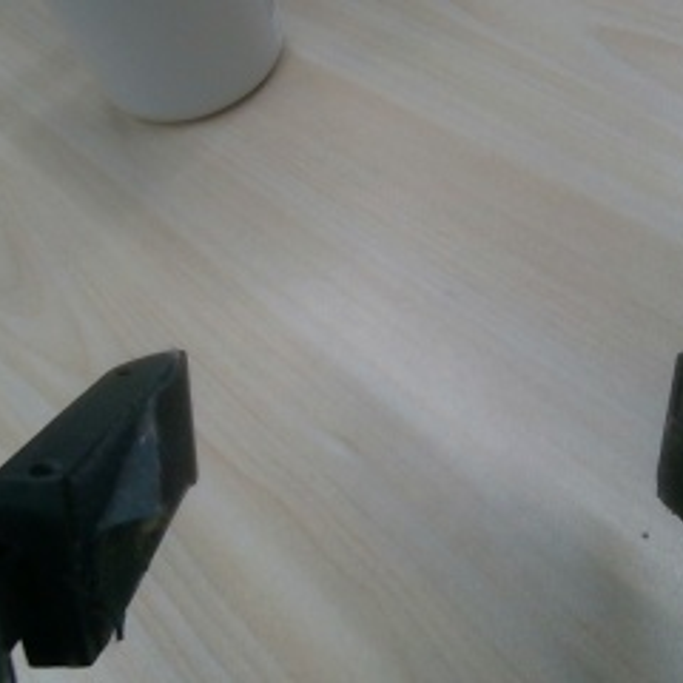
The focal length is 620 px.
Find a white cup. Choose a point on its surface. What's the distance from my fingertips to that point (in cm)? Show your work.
Where the fingertips would meet: pixel (417, 377), depth ~ 11.2 cm
White cup: pixel (180, 52), depth ~ 19.6 cm
Forward = object depth - fingertip depth = 19.6 - 11.2 = 8.4 cm
Right of the fingertips ~ -6.9 cm
Down from the fingertips ~ -9.8 cm
Distance = sqrt(forward**2 + right**2 + down**2) = sqrt(8.4**2 + (-6.9)**2 + (-9.8)**2) = 14.6 cm
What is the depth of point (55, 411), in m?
0.169
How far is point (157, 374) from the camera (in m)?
0.088
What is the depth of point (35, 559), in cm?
6.5
